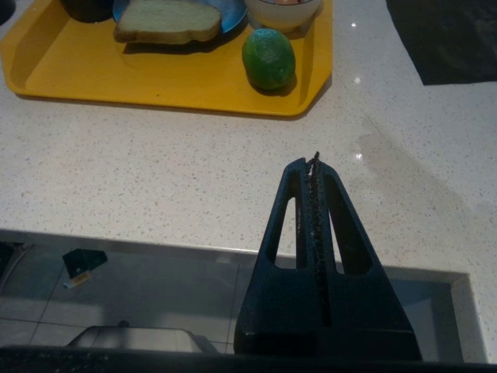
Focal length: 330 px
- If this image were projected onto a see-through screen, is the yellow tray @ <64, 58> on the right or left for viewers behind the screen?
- Right
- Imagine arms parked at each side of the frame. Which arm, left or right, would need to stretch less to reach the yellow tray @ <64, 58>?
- Left
